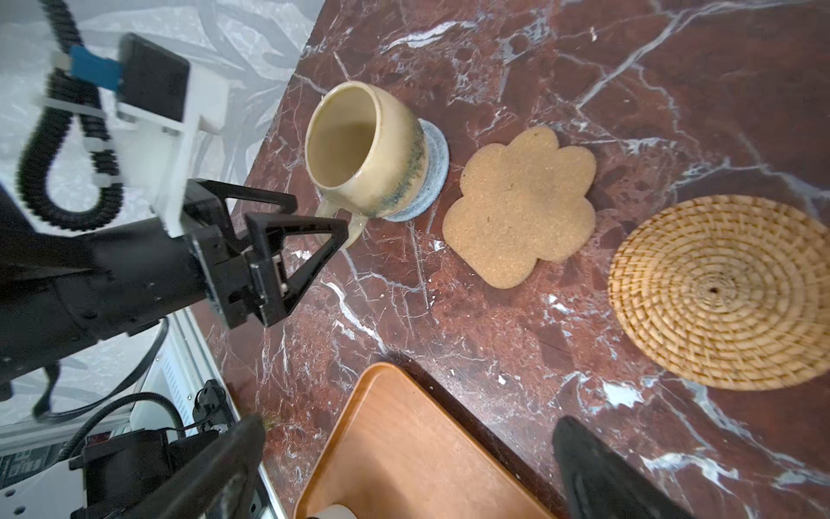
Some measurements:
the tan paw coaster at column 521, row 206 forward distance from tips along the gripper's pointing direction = 17.1 centimeters
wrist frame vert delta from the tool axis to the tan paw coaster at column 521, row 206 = 1.7 centimeters up
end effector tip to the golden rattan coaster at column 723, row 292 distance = 20.9 centimeters
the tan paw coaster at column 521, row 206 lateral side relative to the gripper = right
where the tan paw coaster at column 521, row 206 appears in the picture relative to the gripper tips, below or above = above
